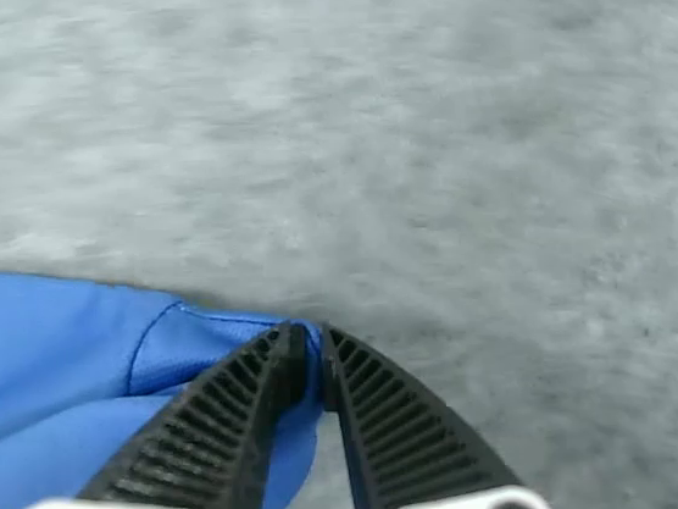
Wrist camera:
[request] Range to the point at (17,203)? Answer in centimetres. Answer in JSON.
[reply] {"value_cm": 16.1}
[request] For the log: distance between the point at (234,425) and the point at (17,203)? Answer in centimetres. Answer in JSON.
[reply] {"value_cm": 10.5}
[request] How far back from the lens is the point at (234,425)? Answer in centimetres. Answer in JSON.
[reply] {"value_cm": 10.1}
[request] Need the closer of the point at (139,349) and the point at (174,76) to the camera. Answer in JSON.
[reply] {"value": "point at (139,349)"}
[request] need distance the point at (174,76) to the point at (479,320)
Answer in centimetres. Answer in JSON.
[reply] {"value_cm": 10.8}
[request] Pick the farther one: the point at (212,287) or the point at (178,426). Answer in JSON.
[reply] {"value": "point at (212,287)"}
